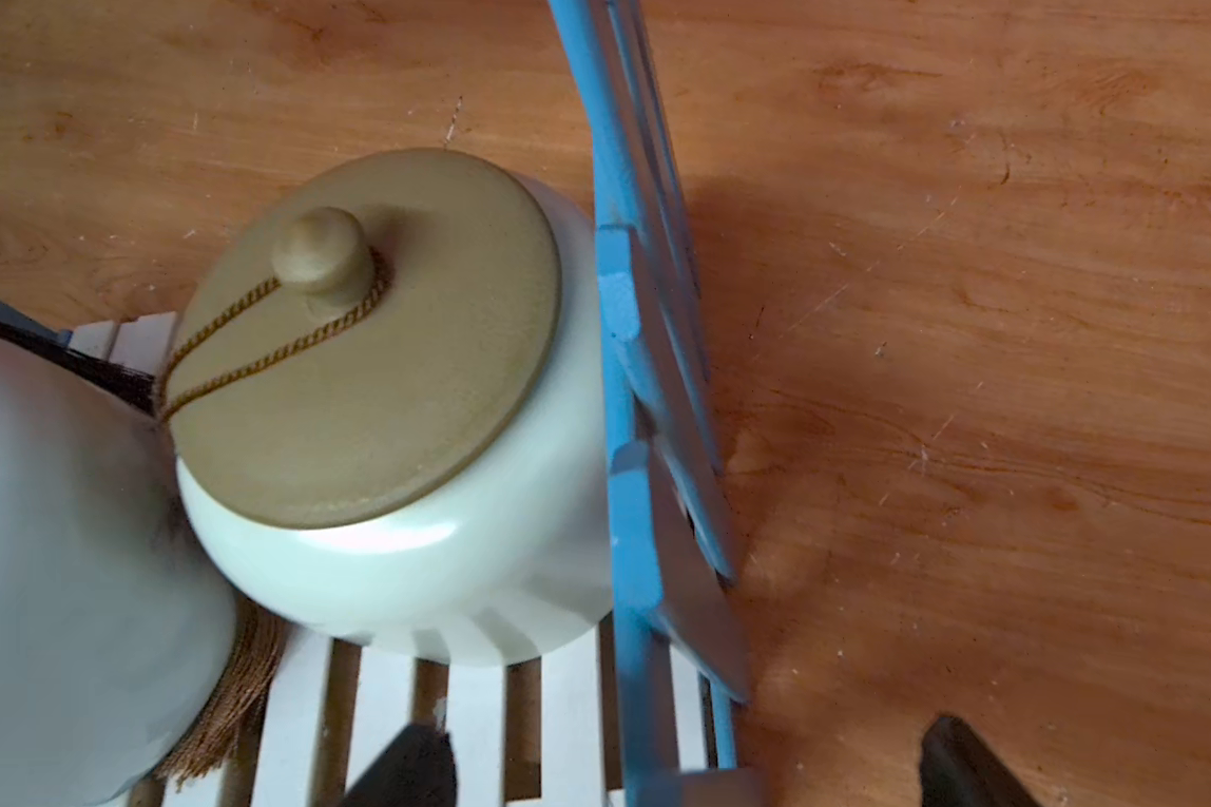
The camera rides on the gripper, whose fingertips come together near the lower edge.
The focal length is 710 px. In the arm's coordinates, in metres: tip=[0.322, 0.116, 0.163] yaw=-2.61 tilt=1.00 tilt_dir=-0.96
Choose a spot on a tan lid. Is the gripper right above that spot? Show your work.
Tan lid: pixel (326, 439)
Going straight down, the gripper lands at: (685, 759)
Offset right in the picture ≈ -0.084 m
Offset up in the picture ≈ 0.059 m
Picture right, in the arm's axes = (cos(yaw), sin(yaw)) = (cos(-2.61), sin(-2.61)) = (-0.862, -0.507)
Picture up, in the arm's axes = (-sin(yaw), cos(yaw)) = (0.507, -0.862)
Move = offset right × picture right + offset up × picture up = -0.084 × (-0.862, -0.507) + 0.059 × (0.507, -0.862) = (0.102, -0.008) m
Target = tip + move = (0.322, 0.116) + (0.102, -0.008) = (0.424, 0.108) m
Distance to move = √(0.102² + (-0.008)²) = 0.102 m
Lined up (within 0.02 m)? 0.102 ≥ 0.02, so no
